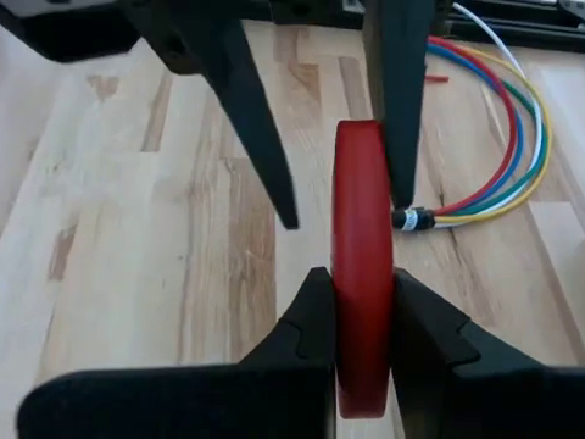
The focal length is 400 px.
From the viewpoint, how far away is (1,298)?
0.831 ft

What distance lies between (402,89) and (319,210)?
8.23 inches

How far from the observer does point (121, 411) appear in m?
0.036

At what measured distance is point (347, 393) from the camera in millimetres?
90

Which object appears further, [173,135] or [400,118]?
[173,135]

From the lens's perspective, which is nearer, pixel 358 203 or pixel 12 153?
pixel 358 203

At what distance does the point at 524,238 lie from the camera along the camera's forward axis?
30.6cm

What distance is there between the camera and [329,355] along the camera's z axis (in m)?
0.061

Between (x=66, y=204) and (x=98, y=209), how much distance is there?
22 mm

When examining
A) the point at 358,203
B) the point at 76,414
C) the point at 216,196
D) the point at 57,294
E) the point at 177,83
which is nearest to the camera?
the point at 76,414

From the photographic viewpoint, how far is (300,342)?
0.066 m

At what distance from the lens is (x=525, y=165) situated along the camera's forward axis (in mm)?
350

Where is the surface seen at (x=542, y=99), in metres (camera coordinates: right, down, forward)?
(0.274, -0.132, 0.403)

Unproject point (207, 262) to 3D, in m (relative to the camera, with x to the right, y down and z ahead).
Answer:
(-0.057, 0.029, 0.275)

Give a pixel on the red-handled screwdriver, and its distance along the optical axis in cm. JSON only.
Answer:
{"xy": [362, 244], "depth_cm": 8.9}

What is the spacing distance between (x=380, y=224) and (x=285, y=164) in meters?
0.029

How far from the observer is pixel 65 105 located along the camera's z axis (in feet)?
1.111

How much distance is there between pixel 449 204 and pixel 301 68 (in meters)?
0.196
